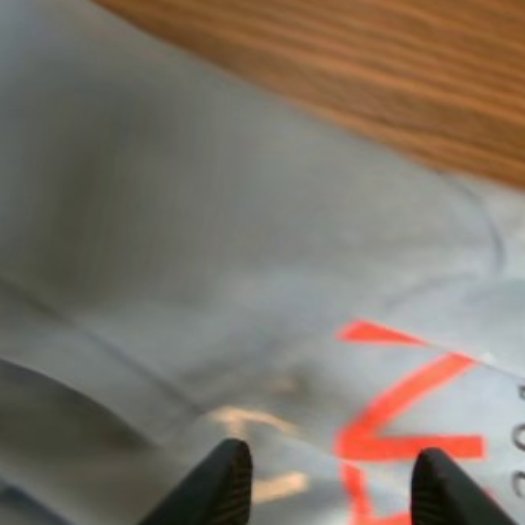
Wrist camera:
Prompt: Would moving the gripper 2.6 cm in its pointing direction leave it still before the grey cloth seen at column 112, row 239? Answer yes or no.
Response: yes

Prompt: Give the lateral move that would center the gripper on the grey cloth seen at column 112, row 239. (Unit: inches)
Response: It's 2.0 in to the left.

